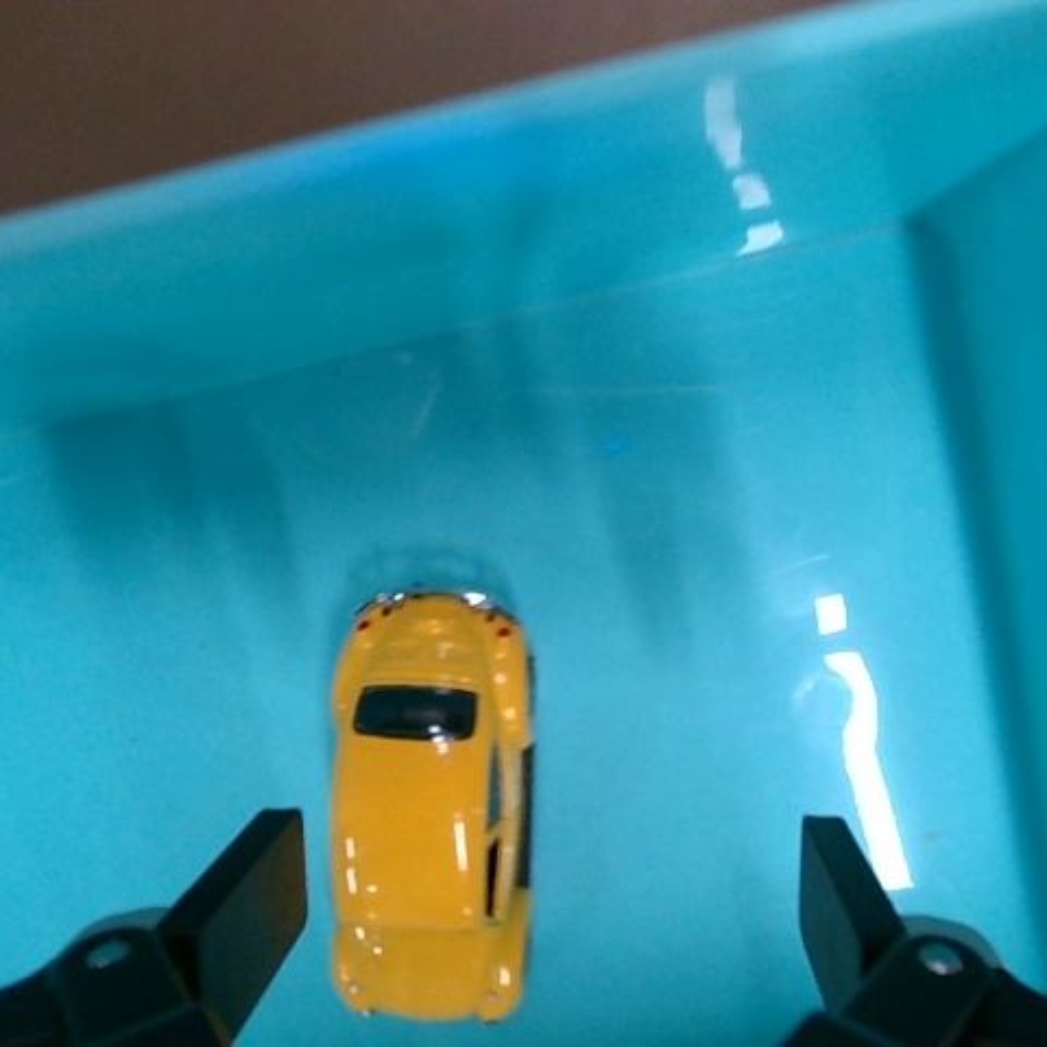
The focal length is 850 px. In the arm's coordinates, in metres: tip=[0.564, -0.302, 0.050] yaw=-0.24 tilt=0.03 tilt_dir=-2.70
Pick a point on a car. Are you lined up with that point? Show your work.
Car: at (435, 803)
Going straight down, the gripper lands at: (577, 732)
Offset right in the picture ~ -0.029 m
Offset up in the picture ~ -0.003 m
Picture right, in the arm's axes = (cos(yaw), sin(yaw)) = (cos(-0.24), sin(-0.24)) = (0.971, -0.238)
Picture up, in the arm's axes = (-sin(yaw), cos(yaw)) = (0.238, 0.971)
Move = offset right * picture right + offset up * picture up = -0.029 * (0.971, -0.238) + (-0.003) * (0.238, 0.971) = (-0.029, 0.004) m
New position = tip + move = (0.564, -0.302) + (-0.029, 0.004) = (0.535, -0.298) m
Length of the move = sqrt((-0.029)**2 + 0.004**2) = 0.029 m
Lined up (within 0.02 m)? 0.029 >= 0.02, so no
